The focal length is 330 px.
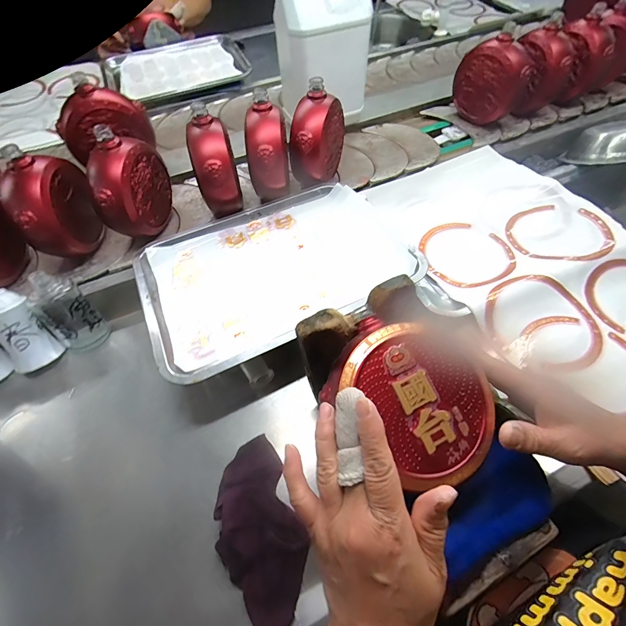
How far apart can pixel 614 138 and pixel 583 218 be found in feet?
0.743

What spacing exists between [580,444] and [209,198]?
20.43 inches

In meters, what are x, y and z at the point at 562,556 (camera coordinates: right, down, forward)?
(0.232, 0.225, 0.302)

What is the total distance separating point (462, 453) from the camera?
0.830ft

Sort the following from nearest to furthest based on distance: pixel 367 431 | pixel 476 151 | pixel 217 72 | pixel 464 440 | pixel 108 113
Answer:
pixel 367 431 → pixel 464 440 → pixel 108 113 → pixel 476 151 → pixel 217 72

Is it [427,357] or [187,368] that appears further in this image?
[187,368]

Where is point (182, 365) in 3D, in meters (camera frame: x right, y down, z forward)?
(-0.144, 0.058, 0.362)

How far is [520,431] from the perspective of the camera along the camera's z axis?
9.85 inches

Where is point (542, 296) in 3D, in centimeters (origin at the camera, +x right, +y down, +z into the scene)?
(31.0, -2.2, 44.1)

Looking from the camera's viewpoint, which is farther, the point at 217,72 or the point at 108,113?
the point at 217,72

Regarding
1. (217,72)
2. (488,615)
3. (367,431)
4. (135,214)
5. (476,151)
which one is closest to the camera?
(367,431)

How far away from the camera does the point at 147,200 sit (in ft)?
1.629

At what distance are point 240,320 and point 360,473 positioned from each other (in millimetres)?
244

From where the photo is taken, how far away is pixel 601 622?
0.196 meters

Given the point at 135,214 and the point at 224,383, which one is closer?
the point at 224,383

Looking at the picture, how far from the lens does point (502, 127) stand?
0.708 m

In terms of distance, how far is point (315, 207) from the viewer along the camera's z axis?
52.3 cm

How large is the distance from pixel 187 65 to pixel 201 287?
781mm

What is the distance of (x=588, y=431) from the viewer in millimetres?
245

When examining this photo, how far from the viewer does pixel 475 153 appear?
1.971 ft

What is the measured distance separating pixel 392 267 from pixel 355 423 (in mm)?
259

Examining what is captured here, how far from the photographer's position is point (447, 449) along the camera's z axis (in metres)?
0.253

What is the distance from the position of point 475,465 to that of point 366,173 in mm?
530
